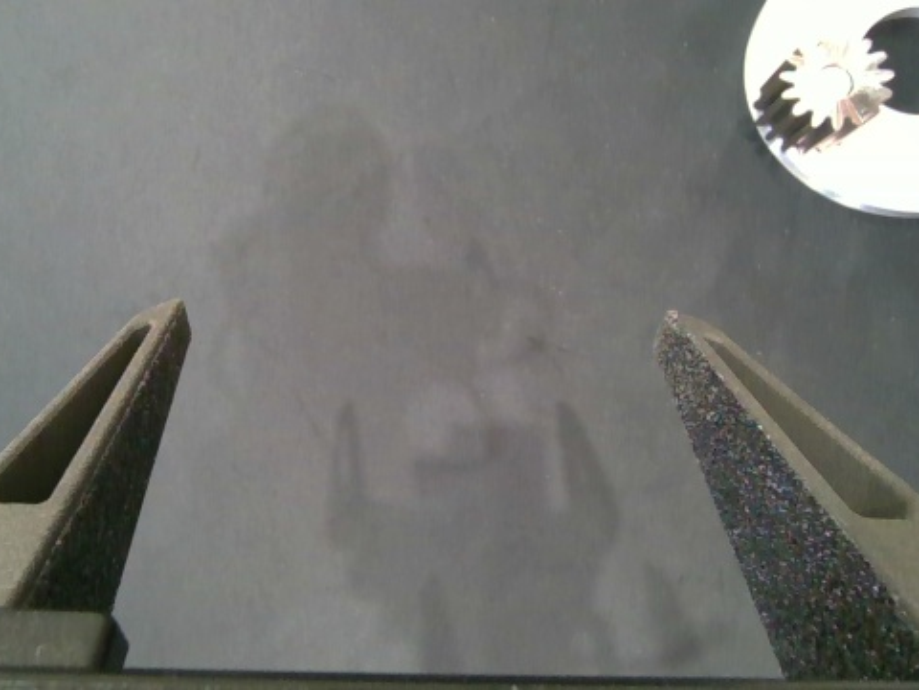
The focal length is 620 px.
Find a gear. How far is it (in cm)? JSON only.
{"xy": [824, 94], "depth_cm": 24.8}
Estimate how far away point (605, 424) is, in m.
0.28
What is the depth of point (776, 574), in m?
0.09
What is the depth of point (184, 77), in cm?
32.9
